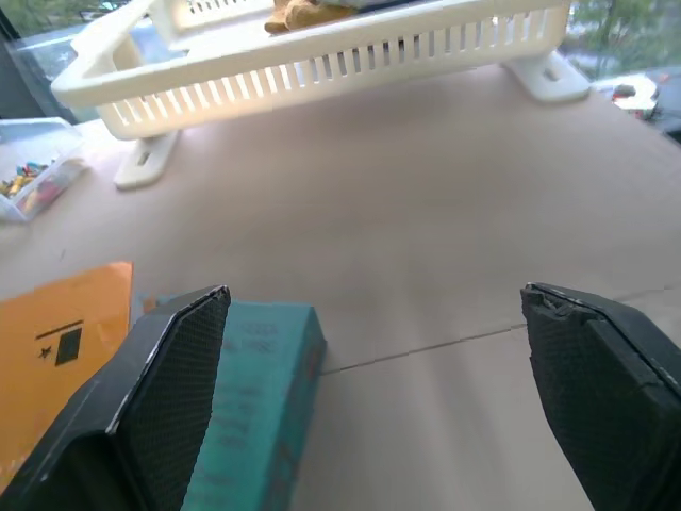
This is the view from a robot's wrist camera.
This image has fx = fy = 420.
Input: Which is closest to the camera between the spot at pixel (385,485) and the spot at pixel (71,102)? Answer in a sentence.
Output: The spot at pixel (385,485) is closer to the camera.
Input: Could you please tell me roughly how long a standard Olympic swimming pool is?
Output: 50 metres
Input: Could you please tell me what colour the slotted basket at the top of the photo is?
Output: Creamy white
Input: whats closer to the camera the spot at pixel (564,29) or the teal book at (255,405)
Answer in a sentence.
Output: The teal book at (255,405) is in front.
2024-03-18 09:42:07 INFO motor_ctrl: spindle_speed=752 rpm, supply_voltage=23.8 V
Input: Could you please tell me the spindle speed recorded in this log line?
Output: The recorded spindle speed is 752 rpm.
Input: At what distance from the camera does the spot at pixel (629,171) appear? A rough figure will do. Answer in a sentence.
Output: Its depth is about 25 centimeters.
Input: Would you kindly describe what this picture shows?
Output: A robot's or hand-held gripper's two black fingers reach over a pale tabletop holding a teal box-like or book-like object, an orange item, a slotted plastic basket and a clear container of small colourful things.
